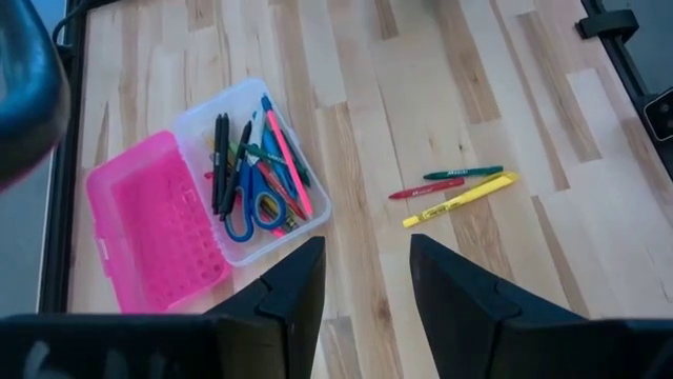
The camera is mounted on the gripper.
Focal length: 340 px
| the yellow marker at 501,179 left-right relation to gripper | right |
| the long red pen at 440,185 sideways correction (cm; use signs: + is right) | 10.6 |
| the green pen at 482,172 lateral position vs fingertips (cm; positive means right) | 15.3 |
